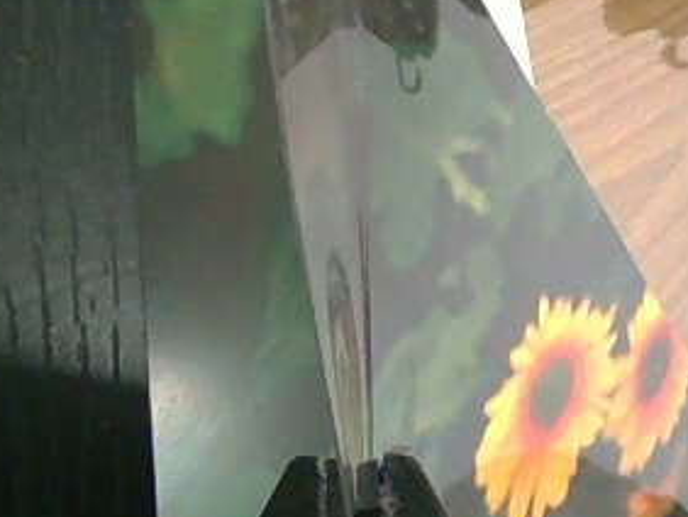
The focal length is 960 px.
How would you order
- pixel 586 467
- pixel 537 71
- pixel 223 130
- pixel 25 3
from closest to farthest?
1. pixel 25 3
2. pixel 223 130
3. pixel 537 71
4. pixel 586 467

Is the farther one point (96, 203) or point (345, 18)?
point (345, 18)

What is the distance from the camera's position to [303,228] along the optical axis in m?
0.12

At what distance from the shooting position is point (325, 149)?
12.6cm

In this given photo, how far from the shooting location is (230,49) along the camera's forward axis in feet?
0.36

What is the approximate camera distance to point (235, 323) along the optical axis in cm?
11.9

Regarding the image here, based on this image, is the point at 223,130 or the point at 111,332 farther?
the point at 223,130

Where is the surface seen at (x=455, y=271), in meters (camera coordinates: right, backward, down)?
(0.018, -0.155, 0.002)

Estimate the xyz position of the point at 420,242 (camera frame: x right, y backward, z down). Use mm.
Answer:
(12, -146, -3)

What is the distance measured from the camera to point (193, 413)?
11.7cm

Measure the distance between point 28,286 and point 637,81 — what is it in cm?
15.9

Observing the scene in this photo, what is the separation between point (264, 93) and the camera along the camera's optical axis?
11.5 centimetres

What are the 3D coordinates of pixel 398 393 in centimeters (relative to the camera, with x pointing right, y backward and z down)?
(0.8, -15.0, 2.1)

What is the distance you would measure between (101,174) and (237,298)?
50mm

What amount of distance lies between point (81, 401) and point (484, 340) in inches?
4.05

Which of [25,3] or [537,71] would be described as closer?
[25,3]

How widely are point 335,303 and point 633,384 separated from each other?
11.2 cm

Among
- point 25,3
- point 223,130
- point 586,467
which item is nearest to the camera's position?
point 25,3

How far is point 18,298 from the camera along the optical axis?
67 mm

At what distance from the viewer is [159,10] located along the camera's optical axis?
0.10 meters

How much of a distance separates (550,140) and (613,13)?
1.30 inches

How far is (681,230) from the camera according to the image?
22.9 centimetres
